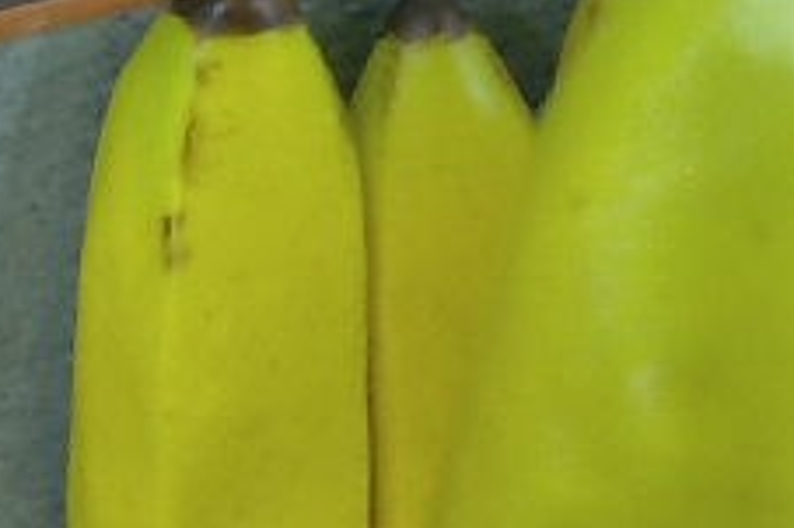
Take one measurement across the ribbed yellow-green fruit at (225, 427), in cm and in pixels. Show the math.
Actual span ≈ 3.9 cm
Opposite edges: (73, 431), (363, 425)
Span in pixels = √((363 - 73)² + (431 - 425)²) = 290 px
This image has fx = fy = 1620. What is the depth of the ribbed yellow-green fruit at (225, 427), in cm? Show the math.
Distance = focal length · actual span / span in pixels = 1620 · 3.9 / 290 = 21.8 cm
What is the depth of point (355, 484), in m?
0.22
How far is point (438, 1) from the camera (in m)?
0.23
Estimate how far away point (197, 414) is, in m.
0.21
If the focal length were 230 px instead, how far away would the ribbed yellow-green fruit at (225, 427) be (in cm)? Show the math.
Distance = focal length · actual span / span in pixels = 230 · 3.9 / 290 = 3.1 cm
